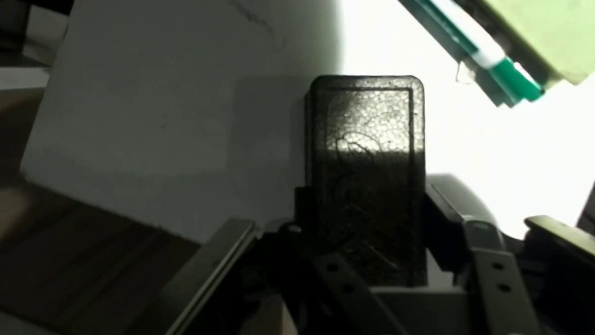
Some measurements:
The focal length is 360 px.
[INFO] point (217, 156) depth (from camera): 21.1 cm
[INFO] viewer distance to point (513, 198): 19.6 cm
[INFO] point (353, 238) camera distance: 14.5 cm
